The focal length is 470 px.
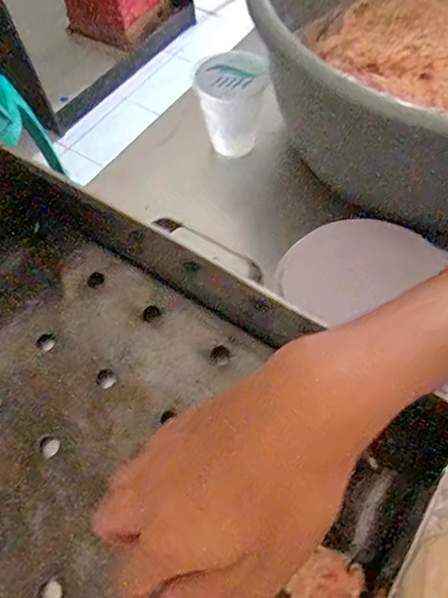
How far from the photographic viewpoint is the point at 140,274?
1.355 ft

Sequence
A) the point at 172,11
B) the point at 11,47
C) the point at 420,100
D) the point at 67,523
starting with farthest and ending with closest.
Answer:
1. the point at 172,11
2. the point at 11,47
3. the point at 420,100
4. the point at 67,523

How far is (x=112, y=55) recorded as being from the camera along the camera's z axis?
7.344ft

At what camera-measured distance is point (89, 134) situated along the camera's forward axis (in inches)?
86.24

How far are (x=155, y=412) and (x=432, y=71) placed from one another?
1.256ft

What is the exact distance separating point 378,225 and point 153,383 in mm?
238

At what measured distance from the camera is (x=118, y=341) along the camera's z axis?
39.0 cm

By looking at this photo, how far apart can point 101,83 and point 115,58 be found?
0.181 m

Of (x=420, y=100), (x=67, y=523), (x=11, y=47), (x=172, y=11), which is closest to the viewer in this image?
(x=67, y=523)

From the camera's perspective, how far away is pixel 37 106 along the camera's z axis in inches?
65.55

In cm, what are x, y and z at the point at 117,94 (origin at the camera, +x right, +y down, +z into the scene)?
(-49.7, -95.6, 218.0)

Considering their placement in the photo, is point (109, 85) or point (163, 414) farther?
point (109, 85)

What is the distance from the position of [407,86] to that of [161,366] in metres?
0.323

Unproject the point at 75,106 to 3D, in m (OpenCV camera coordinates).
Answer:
(-0.682, -0.882, 2.143)

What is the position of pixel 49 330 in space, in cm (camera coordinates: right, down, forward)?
(-15.0, 2.7, 40.3)

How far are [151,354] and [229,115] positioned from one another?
0.237 m

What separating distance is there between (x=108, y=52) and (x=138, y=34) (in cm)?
22.3

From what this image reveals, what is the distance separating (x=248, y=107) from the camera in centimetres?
44.0

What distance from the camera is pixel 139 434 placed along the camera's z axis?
350 millimetres

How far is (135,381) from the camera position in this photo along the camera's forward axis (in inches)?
14.60

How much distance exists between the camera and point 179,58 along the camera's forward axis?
6.959 ft

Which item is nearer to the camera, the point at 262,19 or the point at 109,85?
the point at 262,19

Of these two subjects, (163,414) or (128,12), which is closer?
(163,414)
